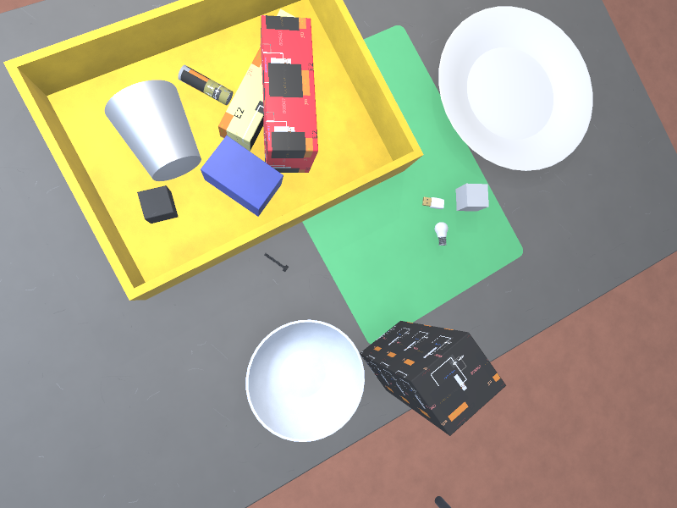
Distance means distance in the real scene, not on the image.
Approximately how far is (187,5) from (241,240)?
296 millimetres

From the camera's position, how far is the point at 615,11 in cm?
170.8

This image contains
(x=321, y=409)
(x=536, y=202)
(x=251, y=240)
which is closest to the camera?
(x=251, y=240)

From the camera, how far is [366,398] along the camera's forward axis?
60.2 centimetres

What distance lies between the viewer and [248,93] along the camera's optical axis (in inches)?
22.31

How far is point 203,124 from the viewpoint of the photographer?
590mm

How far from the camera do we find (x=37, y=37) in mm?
564

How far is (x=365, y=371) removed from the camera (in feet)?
1.985

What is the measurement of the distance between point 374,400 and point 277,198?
0.311 meters

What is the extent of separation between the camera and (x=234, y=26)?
61.1 centimetres

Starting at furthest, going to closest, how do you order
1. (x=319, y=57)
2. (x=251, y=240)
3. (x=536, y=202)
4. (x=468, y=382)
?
(x=536, y=202) → (x=319, y=57) → (x=251, y=240) → (x=468, y=382)

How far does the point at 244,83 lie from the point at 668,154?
2.331 feet

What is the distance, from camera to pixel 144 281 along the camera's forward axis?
0.553 metres

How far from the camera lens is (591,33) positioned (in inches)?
28.86

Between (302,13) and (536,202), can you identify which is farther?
(536,202)

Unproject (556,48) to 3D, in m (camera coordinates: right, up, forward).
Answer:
(0.351, 0.330, 0.698)

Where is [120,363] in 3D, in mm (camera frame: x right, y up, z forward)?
(-275, -138, 547)

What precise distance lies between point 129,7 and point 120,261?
0.360 metres

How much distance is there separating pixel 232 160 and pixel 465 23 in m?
0.420

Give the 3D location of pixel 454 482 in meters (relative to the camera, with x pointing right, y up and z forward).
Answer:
(0.374, -0.739, 1.405)

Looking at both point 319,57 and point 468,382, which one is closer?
point 468,382

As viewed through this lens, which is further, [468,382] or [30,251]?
[30,251]

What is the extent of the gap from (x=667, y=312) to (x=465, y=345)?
5.376 feet
